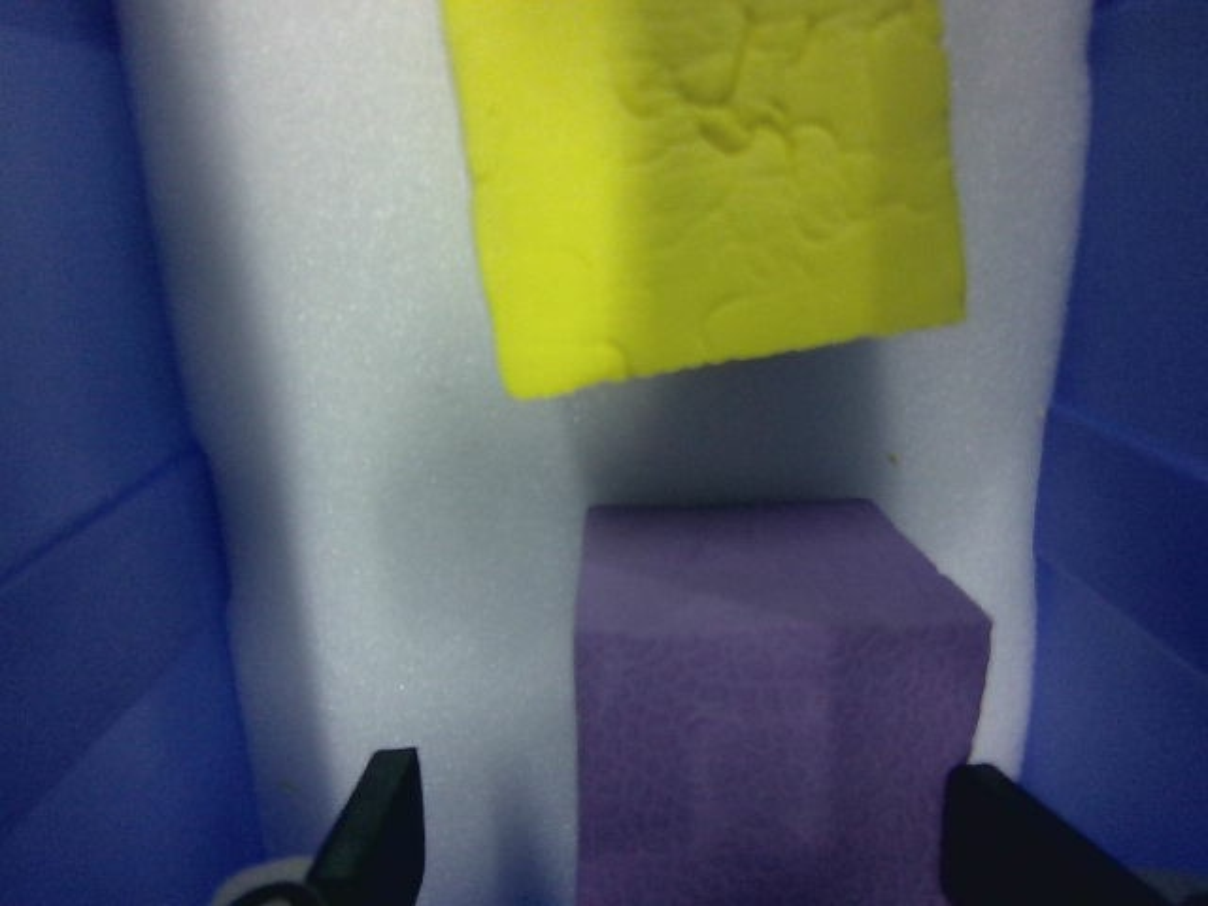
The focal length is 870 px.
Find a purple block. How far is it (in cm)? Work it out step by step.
Pixel: (774, 706)
Opposite edges: (576, 704), (980, 704)
Size in the image = 980 − 576 = 404 px
Actual size ≈ 6.1 cm
Distance = focal length × actual size ÷ size in the image = 870 × 6.1 ÷ 404 = 13.1 cm
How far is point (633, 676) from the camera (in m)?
0.132
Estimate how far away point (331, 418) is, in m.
0.185
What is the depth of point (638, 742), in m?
0.135
